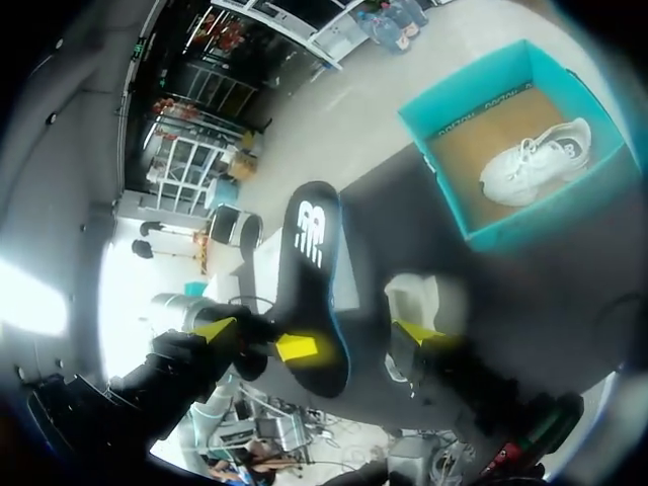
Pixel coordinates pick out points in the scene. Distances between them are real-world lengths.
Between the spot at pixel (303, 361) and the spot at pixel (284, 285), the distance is 9.8cm.
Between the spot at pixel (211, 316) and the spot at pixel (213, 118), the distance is 355.7cm.
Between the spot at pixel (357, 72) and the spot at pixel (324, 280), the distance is 247.4cm.
